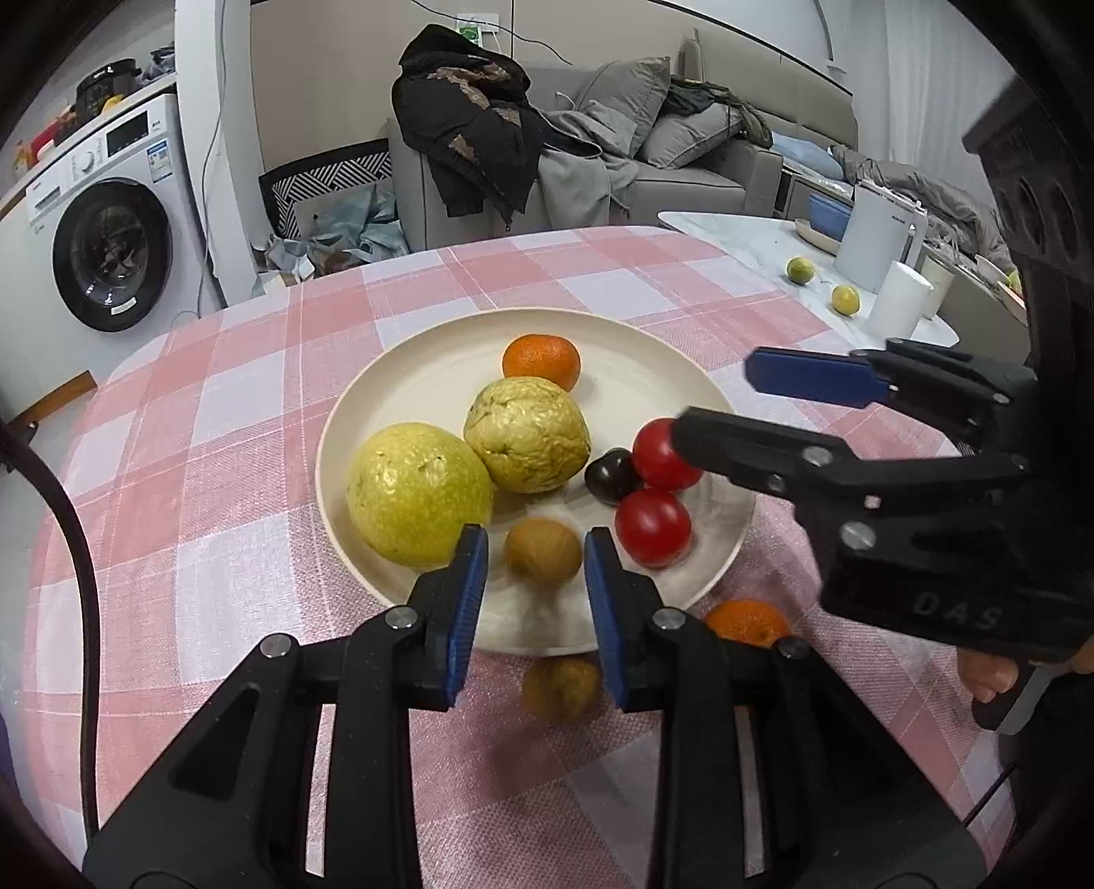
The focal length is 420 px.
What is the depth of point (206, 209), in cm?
77.6
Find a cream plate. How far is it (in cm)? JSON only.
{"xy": [437, 356], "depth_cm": 23.3}
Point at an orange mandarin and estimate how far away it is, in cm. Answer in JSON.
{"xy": [541, 362], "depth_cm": 20.1}
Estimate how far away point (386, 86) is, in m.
1.13
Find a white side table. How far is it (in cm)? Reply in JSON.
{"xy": [744, 239], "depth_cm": 72.6}
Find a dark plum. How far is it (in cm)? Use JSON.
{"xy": [611, 474], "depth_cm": 16.8}
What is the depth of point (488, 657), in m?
0.14
